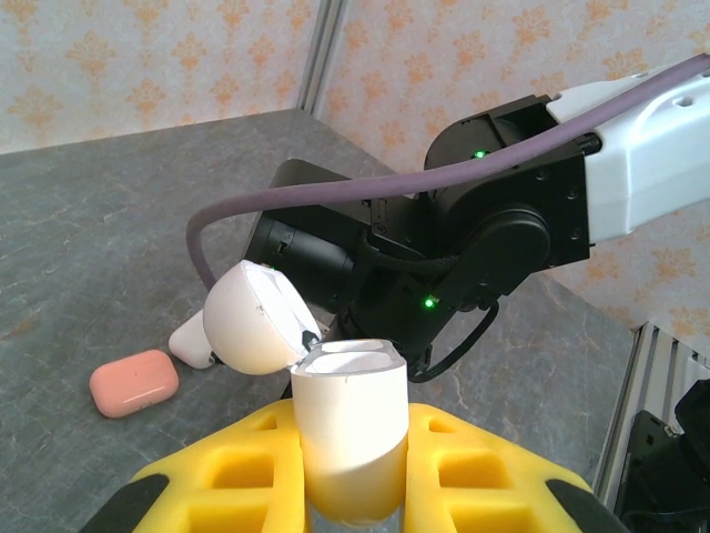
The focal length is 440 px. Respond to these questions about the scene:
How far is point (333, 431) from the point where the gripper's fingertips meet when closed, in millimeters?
23

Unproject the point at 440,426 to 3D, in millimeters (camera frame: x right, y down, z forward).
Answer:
(17, 30, 82)

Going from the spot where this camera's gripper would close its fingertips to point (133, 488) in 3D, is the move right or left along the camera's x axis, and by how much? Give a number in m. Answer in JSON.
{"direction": "left", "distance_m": 0.034}

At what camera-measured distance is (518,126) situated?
20.6 cm

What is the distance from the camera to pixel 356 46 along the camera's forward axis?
0.800m

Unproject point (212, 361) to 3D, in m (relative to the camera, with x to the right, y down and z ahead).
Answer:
(-0.119, 0.081, 0.377)

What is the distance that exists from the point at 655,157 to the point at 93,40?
61.2 cm

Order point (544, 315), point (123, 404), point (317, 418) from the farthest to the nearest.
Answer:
point (544, 315) > point (123, 404) > point (317, 418)

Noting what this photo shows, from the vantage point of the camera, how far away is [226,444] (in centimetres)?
7.5

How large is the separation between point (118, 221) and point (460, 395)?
41.4 cm

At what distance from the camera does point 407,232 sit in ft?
0.720

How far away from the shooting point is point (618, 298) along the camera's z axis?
68.5 cm

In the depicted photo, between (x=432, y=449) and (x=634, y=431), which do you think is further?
(x=634, y=431)

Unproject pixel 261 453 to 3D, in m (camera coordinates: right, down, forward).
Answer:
(-0.015, 0.031, 0.073)

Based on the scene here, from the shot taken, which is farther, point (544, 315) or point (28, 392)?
point (544, 315)

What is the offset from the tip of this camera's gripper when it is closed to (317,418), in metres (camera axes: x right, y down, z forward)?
(-0.007, -0.009, -0.021)

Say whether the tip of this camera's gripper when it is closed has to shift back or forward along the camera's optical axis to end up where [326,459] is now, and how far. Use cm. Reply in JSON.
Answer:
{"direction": "back", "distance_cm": 2.1}

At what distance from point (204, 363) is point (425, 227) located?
9.44 inches

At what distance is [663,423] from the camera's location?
1.642ft

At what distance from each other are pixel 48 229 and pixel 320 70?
0.583m

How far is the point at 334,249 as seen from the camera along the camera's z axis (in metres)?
0.218

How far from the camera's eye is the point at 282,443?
0.076 meters

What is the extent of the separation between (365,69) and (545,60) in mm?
317

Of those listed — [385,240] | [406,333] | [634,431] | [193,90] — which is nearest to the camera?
[385,240]

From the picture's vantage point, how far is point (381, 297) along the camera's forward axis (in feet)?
0.782

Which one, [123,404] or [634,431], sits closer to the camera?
[123,404]

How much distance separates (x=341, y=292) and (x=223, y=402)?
19.7 centimetres
